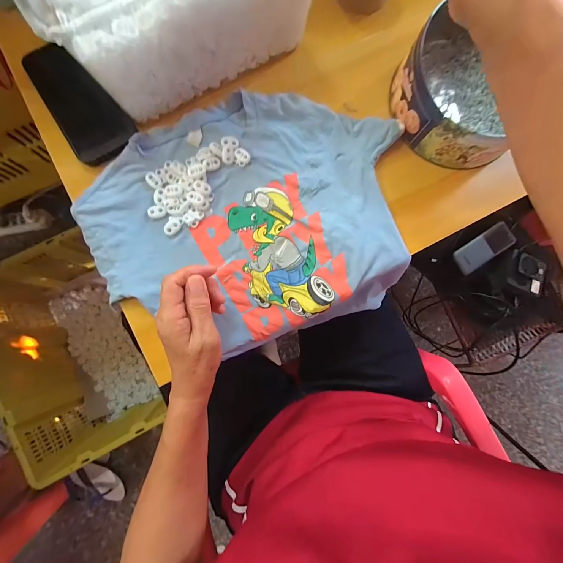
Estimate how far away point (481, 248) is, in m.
0.536
